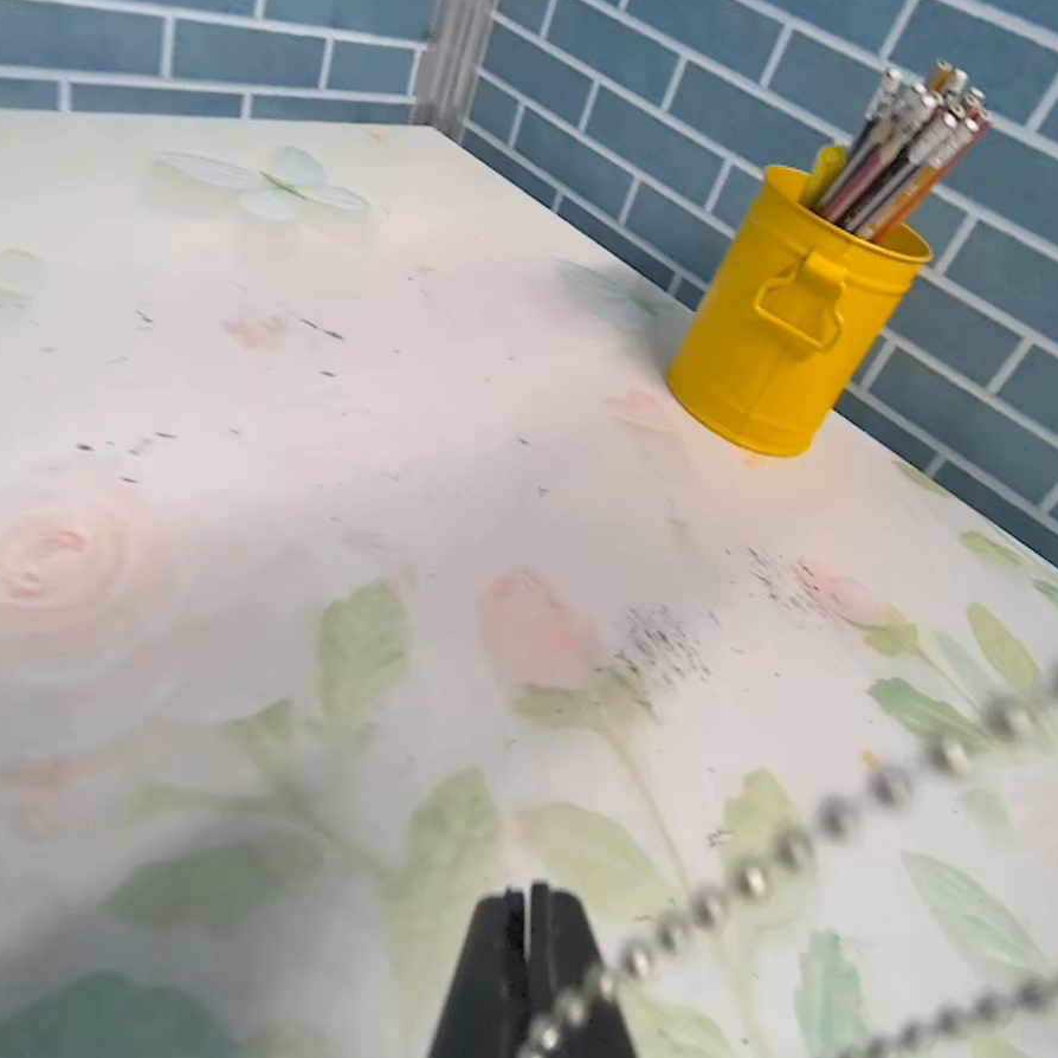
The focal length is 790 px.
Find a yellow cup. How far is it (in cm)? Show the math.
Pixel: (806, 288)
Opposite edges: (732, 440), (840, 230)
Span in the image = √((840 − 732)² + (440 − 230)²) = 236 px
Real span ≈ 11.1 cm
Depth = focal length × real span ÷ span in the image = 790 × 11.1 ÷ 236 = 37.2 cm
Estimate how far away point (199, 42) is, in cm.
51.9
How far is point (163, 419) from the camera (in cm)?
28.8
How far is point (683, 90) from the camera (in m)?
0.549
